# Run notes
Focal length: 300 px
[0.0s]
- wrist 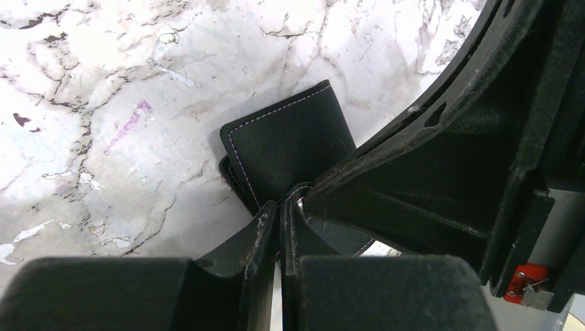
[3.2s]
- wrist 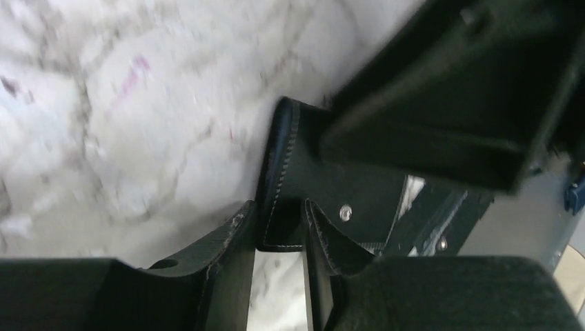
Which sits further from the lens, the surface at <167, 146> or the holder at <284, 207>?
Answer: The holder at <284, 207>, it's more distant.
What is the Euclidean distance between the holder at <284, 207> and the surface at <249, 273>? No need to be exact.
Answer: Around 4 cm, point to point.
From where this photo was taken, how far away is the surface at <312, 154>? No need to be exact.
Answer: 15 cm.
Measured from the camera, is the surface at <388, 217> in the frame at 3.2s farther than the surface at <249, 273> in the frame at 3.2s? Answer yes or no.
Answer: Yes.
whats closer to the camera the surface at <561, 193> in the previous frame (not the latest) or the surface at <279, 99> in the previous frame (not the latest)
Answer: The surface at <561, 193> in the previous frame (not the latest), by the look of it.
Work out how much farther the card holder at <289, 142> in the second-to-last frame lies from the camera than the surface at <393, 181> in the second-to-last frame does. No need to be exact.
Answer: by 4 cm
